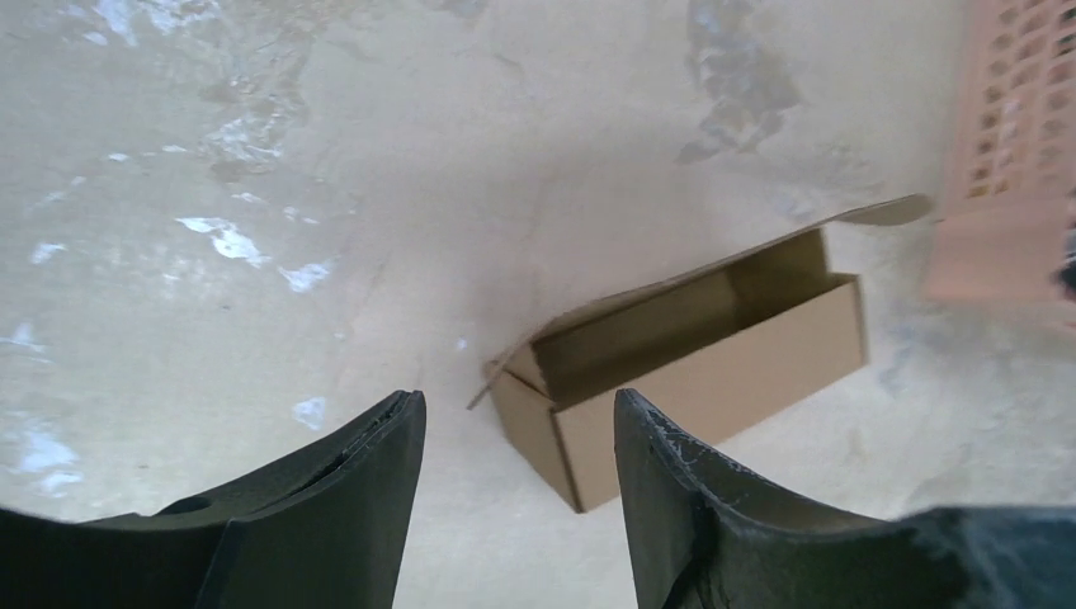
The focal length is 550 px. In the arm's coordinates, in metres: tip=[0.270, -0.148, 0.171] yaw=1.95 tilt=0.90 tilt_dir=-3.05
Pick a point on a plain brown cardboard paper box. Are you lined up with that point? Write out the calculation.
Plain brown cardboard paper box: pixel (760, 301)
Going straight down, the gripper lands at: (430, 359)
Gap right in the picture ≈ 0.200 m
Gap up in the picture ≈ 0.034 m
Picture right, in the arm's axes = (cos(yaw), sin(yaw)) = (cos(1.95), sin(1.95)) = (-0.370, 0.929)
Picture up, in the arm's axes = (-sin(yaw), cos(yaw)) = (-0.929, -0.370)
Move = gap right × picture right + gap up × picture up = 0.200 × (-0.370, 0.929) + 0.034 × (-0.929, -0.370) = (-0.106, 0.173) m
Target = tip + move = (0.270, -0.148) + (-0.106, 0.173) = (0.164, 0.025) m
Distance to move = √((-0.106)² + 0.173²) = 0.203 m
Lined up (within 0.02 m)? 0.203 ≥ 0.02, so no
